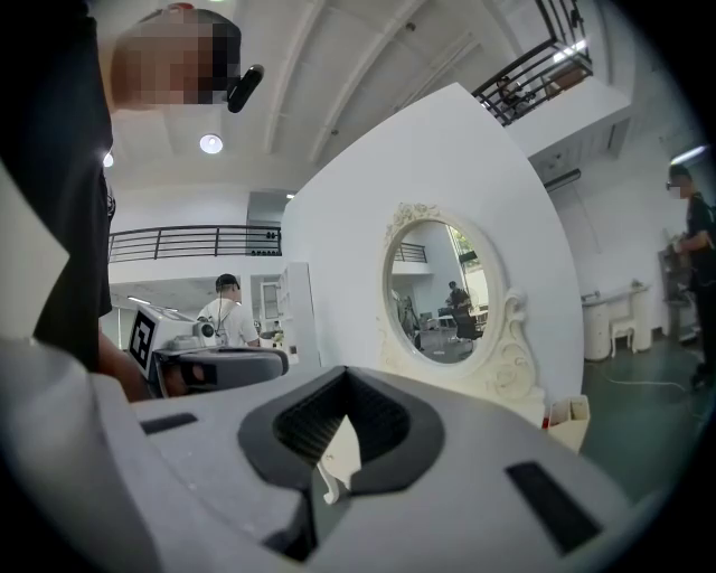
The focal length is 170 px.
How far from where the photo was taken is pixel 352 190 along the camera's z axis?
108.5 centimetres

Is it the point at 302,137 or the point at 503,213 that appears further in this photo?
the point at 302,137

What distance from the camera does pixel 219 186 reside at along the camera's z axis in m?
3.36

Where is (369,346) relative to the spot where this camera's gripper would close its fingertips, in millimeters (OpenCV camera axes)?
(103, 319, 886)

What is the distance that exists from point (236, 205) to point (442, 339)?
494.9cm

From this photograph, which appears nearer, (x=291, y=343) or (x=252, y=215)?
(x=291, y=343)

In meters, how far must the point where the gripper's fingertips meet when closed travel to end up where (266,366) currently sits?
0.08

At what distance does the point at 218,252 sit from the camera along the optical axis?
121.55 inches

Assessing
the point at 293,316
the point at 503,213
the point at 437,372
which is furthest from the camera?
the point at 293,316

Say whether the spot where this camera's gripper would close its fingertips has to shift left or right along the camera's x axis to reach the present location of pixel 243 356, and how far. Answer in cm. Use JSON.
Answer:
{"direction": "left", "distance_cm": 9.5}

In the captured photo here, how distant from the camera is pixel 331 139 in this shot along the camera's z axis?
370.4cm

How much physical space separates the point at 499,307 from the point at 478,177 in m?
0.42

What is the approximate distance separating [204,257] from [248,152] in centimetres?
305.8

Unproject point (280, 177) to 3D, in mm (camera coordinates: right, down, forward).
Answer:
(-2069, -3036, 4082)

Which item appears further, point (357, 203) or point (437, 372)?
point (357, 203)

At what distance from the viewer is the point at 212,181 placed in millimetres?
3181

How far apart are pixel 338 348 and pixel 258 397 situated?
1.41 metres

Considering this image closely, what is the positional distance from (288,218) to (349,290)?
2604mm

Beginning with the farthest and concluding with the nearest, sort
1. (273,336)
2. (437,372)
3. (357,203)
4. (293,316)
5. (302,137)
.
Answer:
(302,137), (273,336), (293,316), (357,203), (437,372)

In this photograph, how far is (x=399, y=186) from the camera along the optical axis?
719mm

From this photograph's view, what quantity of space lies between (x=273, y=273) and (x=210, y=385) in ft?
12.15

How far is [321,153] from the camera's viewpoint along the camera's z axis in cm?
402.4

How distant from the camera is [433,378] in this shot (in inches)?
22.90

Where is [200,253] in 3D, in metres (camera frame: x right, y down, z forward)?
(-3.306, -0.685, 2.895)

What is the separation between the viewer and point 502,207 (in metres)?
0.38

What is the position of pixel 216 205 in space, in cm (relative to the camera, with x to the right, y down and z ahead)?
(-339.0, -197.3, 327.5)

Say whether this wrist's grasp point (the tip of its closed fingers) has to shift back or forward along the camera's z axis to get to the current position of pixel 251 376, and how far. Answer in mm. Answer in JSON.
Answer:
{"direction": "forward", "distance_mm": 23}
